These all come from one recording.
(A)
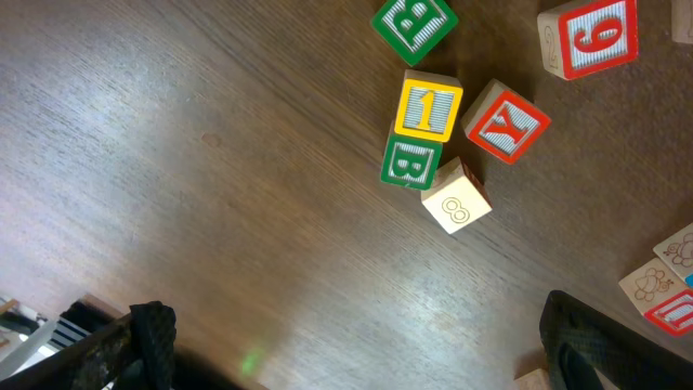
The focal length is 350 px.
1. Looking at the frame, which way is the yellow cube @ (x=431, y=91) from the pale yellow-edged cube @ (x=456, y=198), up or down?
up
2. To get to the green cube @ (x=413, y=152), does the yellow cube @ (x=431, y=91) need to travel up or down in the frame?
down
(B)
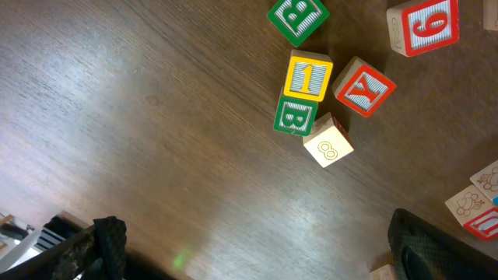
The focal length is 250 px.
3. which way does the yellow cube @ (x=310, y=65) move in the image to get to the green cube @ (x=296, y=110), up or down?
down
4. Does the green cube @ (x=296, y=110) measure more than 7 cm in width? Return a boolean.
False
